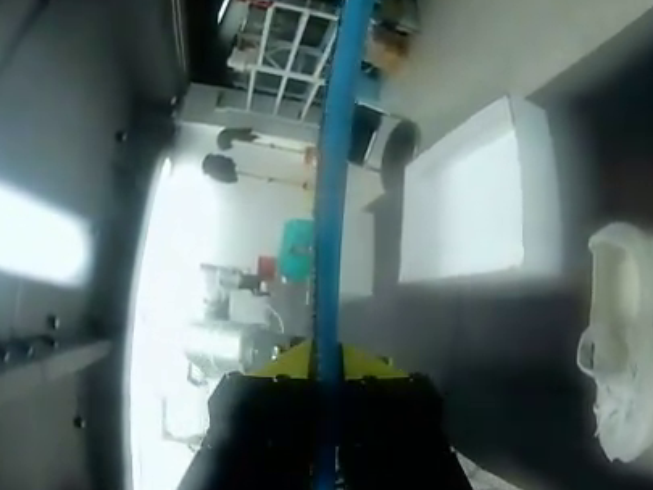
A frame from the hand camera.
Tell me how far into the scene pixel (516, 126) sits, measured from the camera. In m, please.
Around 0.44 metres
Tell me: pixel (276, 20) or pixel (532, 415), which is nearer the camera?
Pixel (532, 415)
Judging from the image, how far is pixel (413, 58) from pixel (532, 415) in m?
Around 3.12 metres
What depth does the camera see pixel (249, 107) at in m?
Around 4.64 metres
Please tell me the depth of pixel (413, 58) as seen from the camera. In m, please.
Around 2.76 metres
Tell me how far into the scene pixel (149, 255) sits, measured from the camera. In m, please.
Around 4.34 metres
